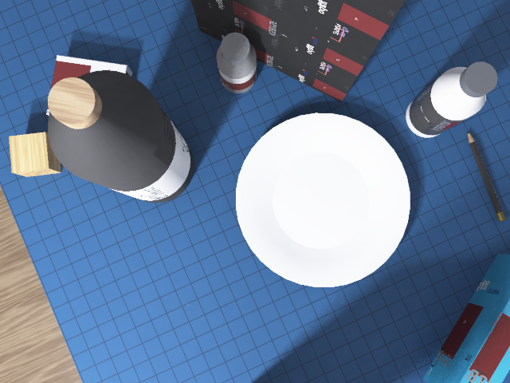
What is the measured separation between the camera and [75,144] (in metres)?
0.391

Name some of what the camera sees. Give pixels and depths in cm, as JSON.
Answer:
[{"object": "pencil", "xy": [486, 179], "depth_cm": 65.4}, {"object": "plate", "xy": [323, 199], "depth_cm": 65.6}]

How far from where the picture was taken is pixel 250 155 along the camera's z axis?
2.104 ft

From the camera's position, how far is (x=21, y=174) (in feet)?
2.097

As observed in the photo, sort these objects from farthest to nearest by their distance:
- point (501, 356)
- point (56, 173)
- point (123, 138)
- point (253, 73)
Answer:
point (56, 173), point (253, 73), point (501, 356), point (123, 138)

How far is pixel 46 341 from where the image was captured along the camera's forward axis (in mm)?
1253

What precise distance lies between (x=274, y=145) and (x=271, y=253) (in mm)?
124

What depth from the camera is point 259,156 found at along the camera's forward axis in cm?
64.6

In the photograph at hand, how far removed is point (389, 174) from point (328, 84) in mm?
125

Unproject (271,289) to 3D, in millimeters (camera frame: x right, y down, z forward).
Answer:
(19, 113, 651)

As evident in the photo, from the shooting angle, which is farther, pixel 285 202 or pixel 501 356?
pixel 285 202

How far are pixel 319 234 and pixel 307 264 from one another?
0.127 ft

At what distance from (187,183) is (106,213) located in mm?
103

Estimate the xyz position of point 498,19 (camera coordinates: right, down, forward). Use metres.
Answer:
(0.295, -0.208, 0.679)

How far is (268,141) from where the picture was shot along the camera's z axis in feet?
2.117

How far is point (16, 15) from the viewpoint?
0.679 m

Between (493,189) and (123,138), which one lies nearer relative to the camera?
(123,138)

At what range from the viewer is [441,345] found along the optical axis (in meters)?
0.645
